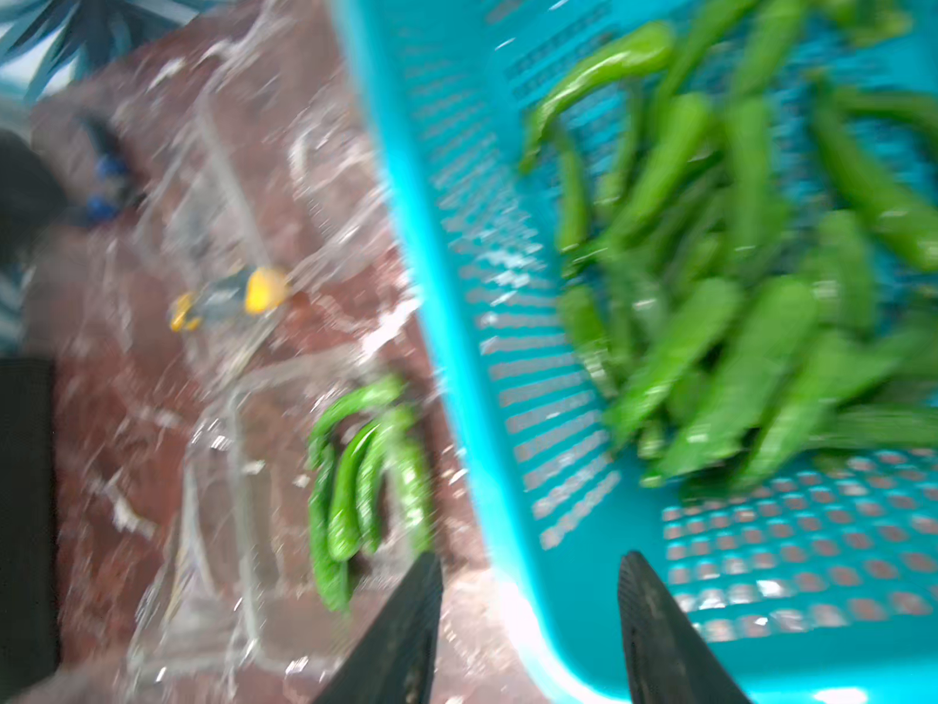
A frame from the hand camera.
Which way and how far, horizontally and vertically, to line the fingers up with the teal basket located at column 902, row 580? Spell it out.

Right by twelve centimetres / down by three centimetres.

Along the approach axis only, how far from the fingertips to the teal basket located at column 902, row 580? Spell it out.

Two centimetres.

Measure the gap from the fingertips to the small green pepper located at column 699, row 324. Spell it out.

Twelve centimetres.

